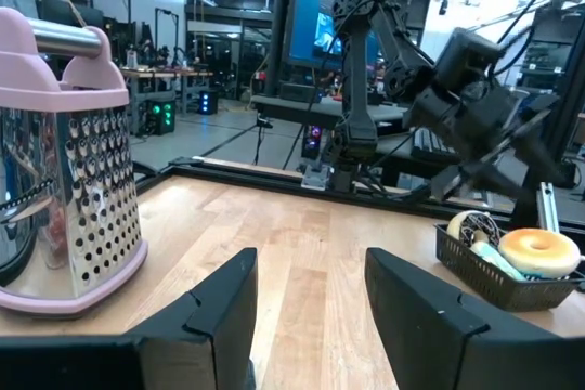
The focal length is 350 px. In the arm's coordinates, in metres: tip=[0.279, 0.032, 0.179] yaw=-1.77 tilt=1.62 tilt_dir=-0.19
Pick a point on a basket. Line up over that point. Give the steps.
Basket: at (492, 270)
Spot straight below the gripper: below the image
Error right in the image: about 0.273 m
Error up in the image: about 0.295 m
Image right, in the arm's axes = (cos(yaw), sin(yaw)) = (cos(-1.77), sin(-1.77)) = (-0.198, -0.980)
Image up, in the arm's axes = (-sin(yaw), cos(yaw)) = (0.980, -0.198)
Move = error right * image right + error up * image up = 0.273 * (-0.198, -0.980) + 0.295 * (0.980, -0.198) = (0.235, -0.326) m
Goal = tip + move = (0.279, 0.032) + (0.235, -0.326) = (0.514, -0.294) m
Distance to move = sqrt(0.235^2 + (-0.326)^2) = 0.402 m
Lined up to begin with (within 0.02 m)? 0.402 >= 0.02, so no
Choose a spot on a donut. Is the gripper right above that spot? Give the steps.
Donut: at (538, 251)
Spot straight below the gripper: below the image
Error right in the image: about 0.320 m
Error up in the image: about 0.291 m
Image right, in the arm's axes = (cos(yaw), sin(yaw)) = (cos(-1.77), sin(-1.77)) = (-0.198, -0.980)
Image up, in the arm's axes = (-sin(yaw), cos(yaw)) = (0.980, -0.198)
Move = error right * image right + error up * image up = 0.320 * (-0.198, -0.980) + 0.291 * (0.980, -0.198) = (0.222, -0.371) m
Goal = tip + move = (0.279, 0.032) + (0.222, -0.371) = (0.501, -0.339) m
Distance to move = sqrt(0.222^2 + (-0.371)^2) = 0.432 m
Lined up (within 0.02 m)? 0.432 >= 0.02, so no
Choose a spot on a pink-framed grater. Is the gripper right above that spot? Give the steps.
Pink-framed grater: at (56, 163)
Spot straight below the gripper: below the image
Error right in the image: about -0.190 m
Error up in the image: about 0.179 m
Image right, in the arm's axes = (cos(yaw), sin(yaw)) = (cos(-1.77), sin(-1.77)) = (-0.198, -0.980)
Image up, in the arm's axes = (-sin(yaw), cos(yaw)) = (0.980, -0.198)
Move = error right * image right + error up * image up = -0.190 * (-0.198, -0.980) + 0.179 * (0.980, -0.198) = (0.213, 0.151) m
Goal = tip + move = (0.279, 0.032) + (0.213, 0.151) = (0.492, 0.183) m
Distance to move = sqrt(0.213^2 + 0.151^2) = 0.261 m
Lined up (within 0.02 m)? 0.261 >= 0.02, so no
